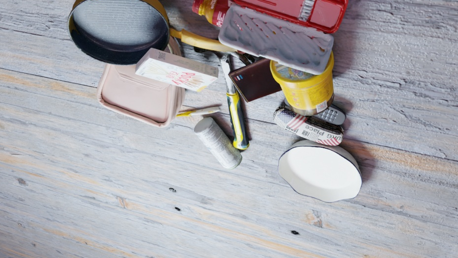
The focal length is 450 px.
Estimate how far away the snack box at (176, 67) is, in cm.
95.1
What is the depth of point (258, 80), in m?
0.94
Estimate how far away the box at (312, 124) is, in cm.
101.3
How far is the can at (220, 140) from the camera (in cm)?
115.6
